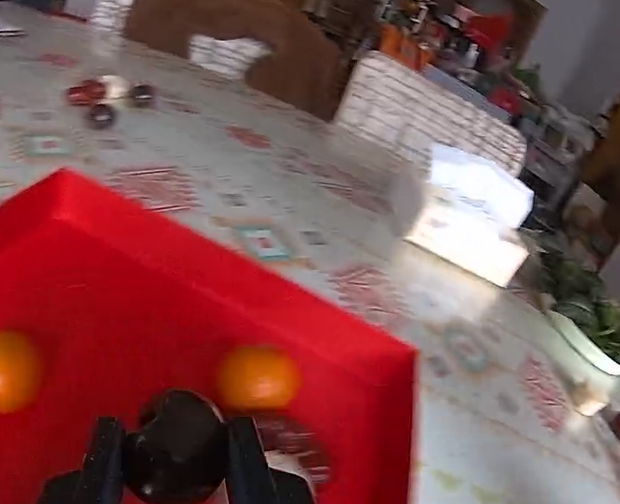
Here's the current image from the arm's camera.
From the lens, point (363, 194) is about 57.2 centimeters away.
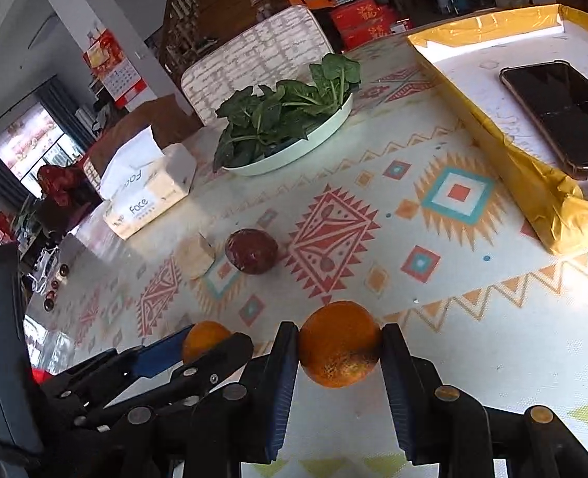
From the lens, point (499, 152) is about 14.3 centimeters away.
